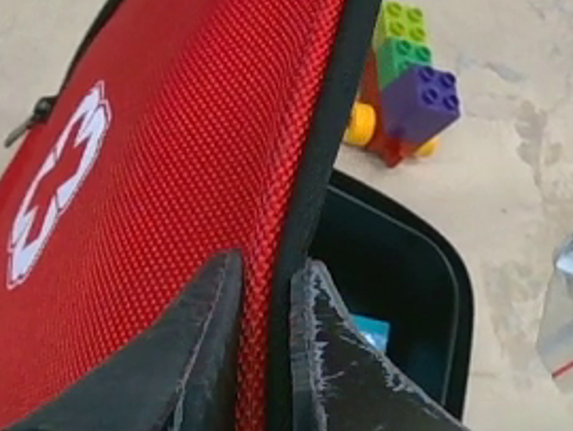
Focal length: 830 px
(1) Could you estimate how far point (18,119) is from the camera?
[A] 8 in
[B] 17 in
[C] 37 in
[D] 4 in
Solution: [B]
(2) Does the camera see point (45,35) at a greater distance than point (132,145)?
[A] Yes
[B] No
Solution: [A]
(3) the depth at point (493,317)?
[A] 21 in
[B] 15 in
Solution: [A]
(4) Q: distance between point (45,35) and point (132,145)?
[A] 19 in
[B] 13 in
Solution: [B]
